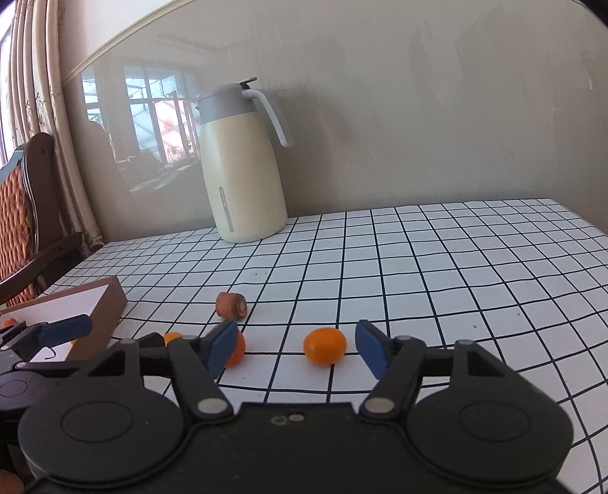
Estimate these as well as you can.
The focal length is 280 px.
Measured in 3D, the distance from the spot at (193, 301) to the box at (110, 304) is 11.6 cm.
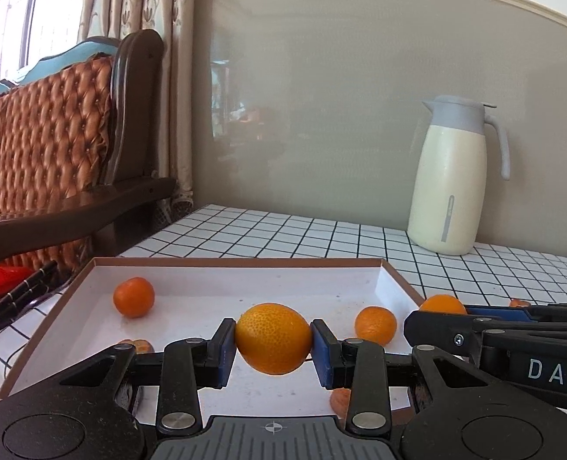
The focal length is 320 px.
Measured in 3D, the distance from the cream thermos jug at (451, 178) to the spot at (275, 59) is 42.3 cm.
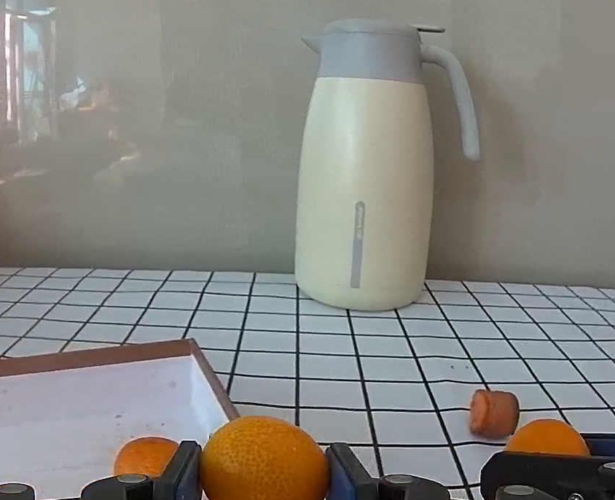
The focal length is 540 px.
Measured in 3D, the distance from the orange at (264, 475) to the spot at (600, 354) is 42.2 cm.
